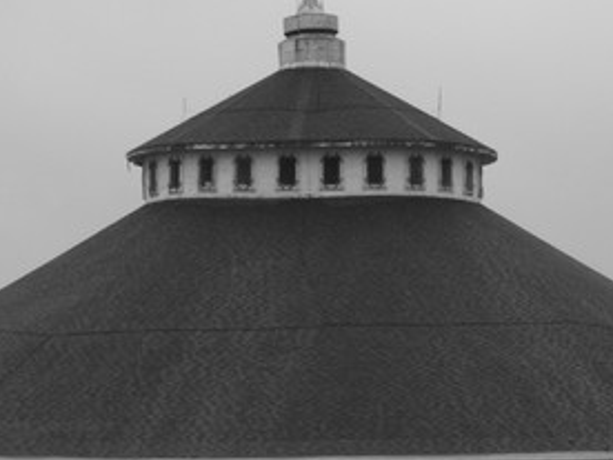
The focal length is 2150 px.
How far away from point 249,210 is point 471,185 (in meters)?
7.28

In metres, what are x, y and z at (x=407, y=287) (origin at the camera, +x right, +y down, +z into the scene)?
(2.66, 1.52, 56.55)

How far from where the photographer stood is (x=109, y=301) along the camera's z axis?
57.1 meters

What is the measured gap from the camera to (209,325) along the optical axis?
5462 cm

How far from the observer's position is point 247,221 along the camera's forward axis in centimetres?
6084

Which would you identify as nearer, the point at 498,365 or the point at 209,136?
the point at 498,365

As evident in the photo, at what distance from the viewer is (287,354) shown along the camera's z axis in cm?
5291

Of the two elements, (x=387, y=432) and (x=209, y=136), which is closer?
(x=387, y=432)

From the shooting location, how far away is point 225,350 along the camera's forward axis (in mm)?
53300

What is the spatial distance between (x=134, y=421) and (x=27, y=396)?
3509 mm

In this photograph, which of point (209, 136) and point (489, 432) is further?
point (209, 136)

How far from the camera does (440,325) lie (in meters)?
54.5

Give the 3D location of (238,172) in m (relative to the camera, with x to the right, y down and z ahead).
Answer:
(-1.97, -1.67, 62.33)

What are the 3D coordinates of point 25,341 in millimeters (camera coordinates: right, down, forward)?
(-7335, 2900, 56075)

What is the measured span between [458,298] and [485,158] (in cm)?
992

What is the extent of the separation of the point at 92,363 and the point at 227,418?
5242 mm

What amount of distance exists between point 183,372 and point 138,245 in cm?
913

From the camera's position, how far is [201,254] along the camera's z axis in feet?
194

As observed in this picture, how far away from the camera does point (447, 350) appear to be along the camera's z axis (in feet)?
175

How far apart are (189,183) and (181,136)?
1.54 metres

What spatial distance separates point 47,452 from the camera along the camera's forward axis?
4903cm
